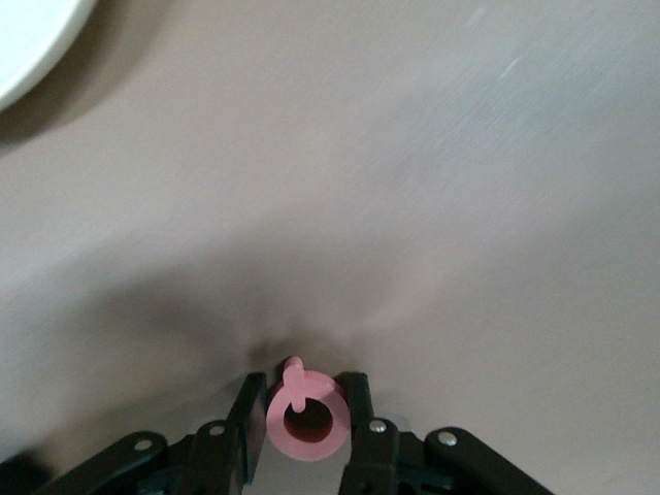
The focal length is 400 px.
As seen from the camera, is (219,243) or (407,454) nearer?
(407,454)

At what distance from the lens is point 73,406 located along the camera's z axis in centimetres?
16.6

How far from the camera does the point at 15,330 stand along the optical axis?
0.535 ft

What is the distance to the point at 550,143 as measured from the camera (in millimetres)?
148

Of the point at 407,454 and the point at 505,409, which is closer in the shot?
the point at 407,454

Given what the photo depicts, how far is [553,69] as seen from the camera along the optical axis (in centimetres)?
14.6

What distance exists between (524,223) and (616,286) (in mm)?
44

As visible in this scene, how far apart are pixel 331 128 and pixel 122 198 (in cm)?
8.6

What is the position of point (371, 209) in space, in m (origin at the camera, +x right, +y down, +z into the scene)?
(0.015, -0.015, 0.153)

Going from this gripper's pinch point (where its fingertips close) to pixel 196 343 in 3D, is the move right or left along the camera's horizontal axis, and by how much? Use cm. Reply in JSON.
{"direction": "left", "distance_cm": 4.4}

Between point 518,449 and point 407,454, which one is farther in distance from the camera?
point 518,449

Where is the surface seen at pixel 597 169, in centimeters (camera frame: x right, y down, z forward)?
(10.0, -3.0, 14.9)

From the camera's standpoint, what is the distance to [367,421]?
118mm

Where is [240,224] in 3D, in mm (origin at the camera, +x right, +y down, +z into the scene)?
(-36, -10, 155)

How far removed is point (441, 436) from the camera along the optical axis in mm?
108

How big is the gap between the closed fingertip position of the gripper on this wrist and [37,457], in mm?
119

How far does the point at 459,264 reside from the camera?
0.506 ft

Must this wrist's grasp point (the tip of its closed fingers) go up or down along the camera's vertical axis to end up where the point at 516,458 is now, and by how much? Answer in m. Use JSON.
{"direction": "down", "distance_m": 0.026}

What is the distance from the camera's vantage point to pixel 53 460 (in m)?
0.169

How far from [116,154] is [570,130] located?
17.3 cm

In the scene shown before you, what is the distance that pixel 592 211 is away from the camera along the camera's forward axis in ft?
0.494

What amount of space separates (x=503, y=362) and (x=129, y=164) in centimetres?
16.6

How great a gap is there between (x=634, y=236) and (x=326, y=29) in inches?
5.53

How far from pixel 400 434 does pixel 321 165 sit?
97 millimetres

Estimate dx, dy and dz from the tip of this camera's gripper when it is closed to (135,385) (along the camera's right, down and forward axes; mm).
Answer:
(-71, -3, 0)
